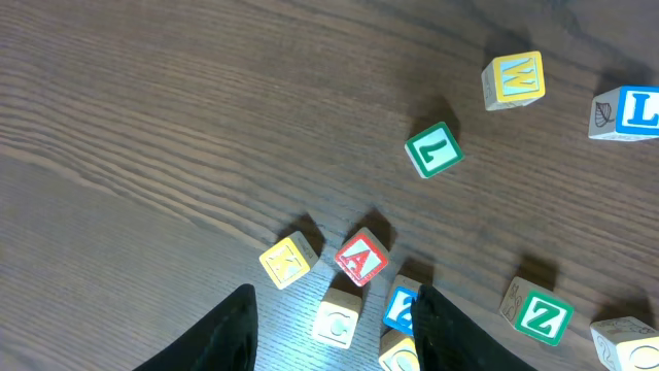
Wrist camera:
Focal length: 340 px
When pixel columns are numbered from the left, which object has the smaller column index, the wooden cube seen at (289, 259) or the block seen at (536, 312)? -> The wooden cube.
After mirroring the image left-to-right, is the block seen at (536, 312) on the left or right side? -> Left.
